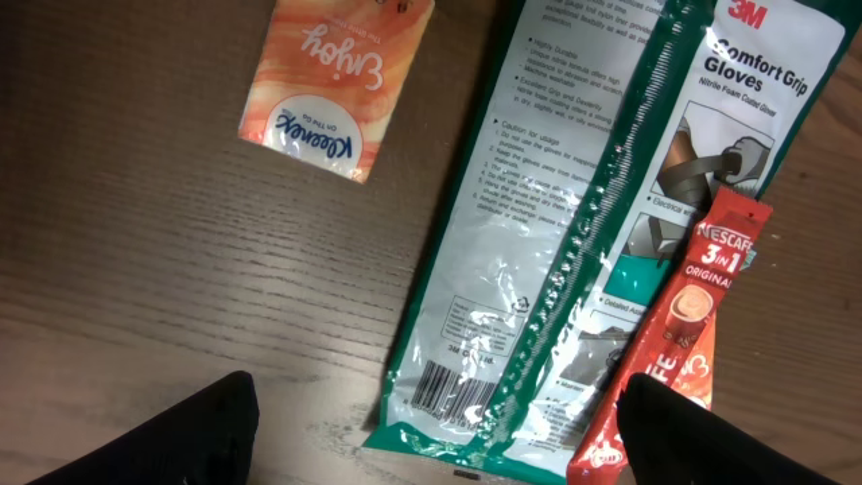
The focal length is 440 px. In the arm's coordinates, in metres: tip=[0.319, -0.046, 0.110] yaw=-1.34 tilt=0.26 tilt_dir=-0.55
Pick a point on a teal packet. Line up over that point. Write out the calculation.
Teal packet: pixel (543, 276)
Going straight down, the gripper lands at: (385, 245)
Error right in the picture: about 0.068 m
Error up in the picture: about -0.009 m
Picture right, in the arm's axes = (cos(yaw), sin(yaw)) = (cos(-1.34), sin(-1.34)) = (0.229, -0.973)
Picture up, in the arm's axes = (-sin(yaw), cos(yaw)) = (0.973, 0.229)
Move = error right * picture right + error up * picture up = 0.068 * (0.229, -0.973) + (-0.009) * (0.973, 0.229) = (0.007, -0.068) m
New position = tip + move = (0.319, -0.046) + (0.007, -0.068) = (0.326, -0.114) m
Distance to move = sqrt(0.007^2 + (-0.068)^2) = 0.068 m
Lined up before moving (within 0.02 m)? 0.068 >= 0.02, so no
